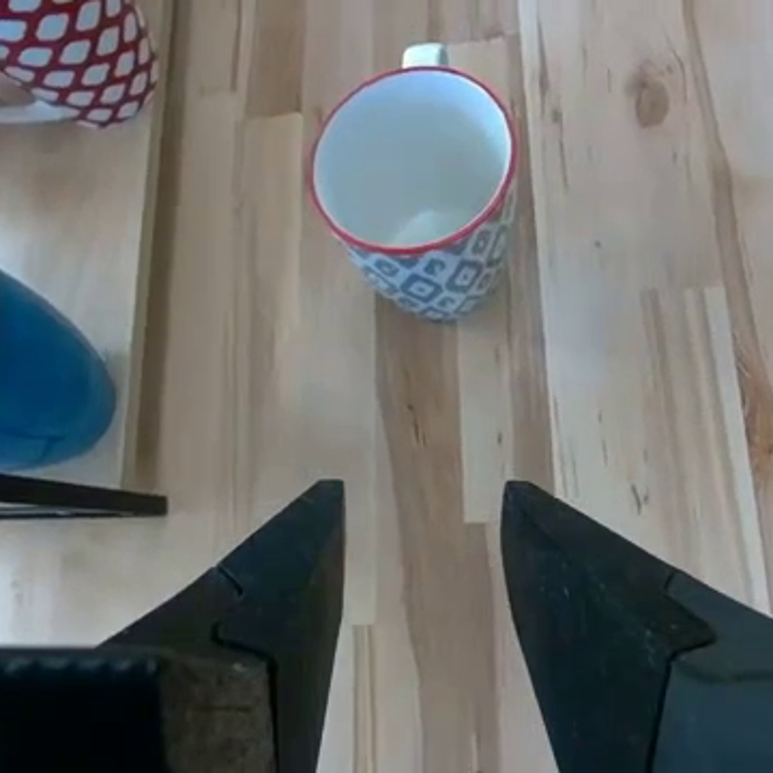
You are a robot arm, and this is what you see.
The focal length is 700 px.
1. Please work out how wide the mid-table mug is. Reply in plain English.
It measures about 8.6 cm.
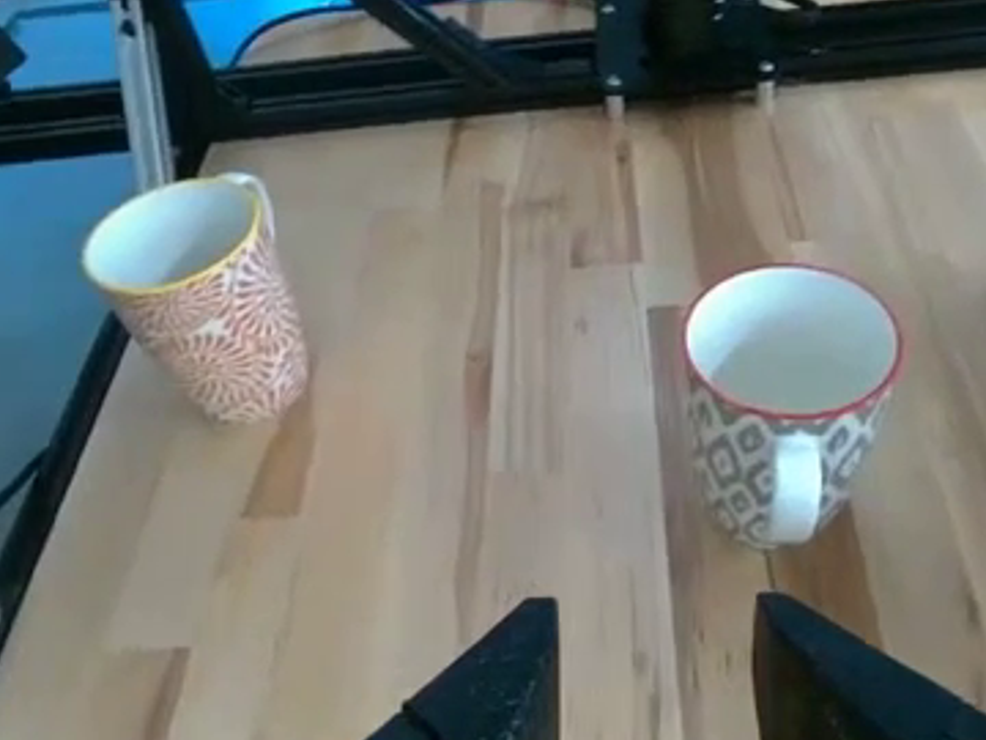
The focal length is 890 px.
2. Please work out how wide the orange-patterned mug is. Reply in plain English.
It measures about 7.6 cm.
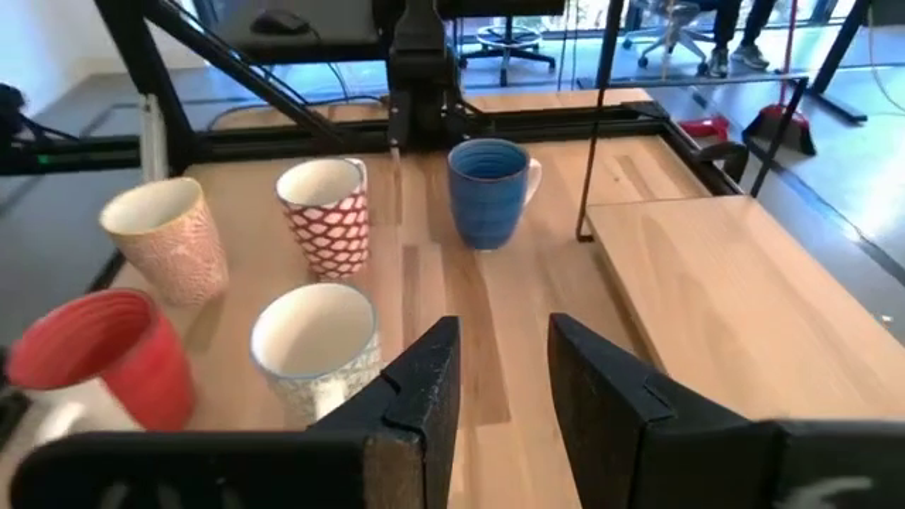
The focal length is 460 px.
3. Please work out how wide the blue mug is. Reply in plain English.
It measures about 7.9 cm.
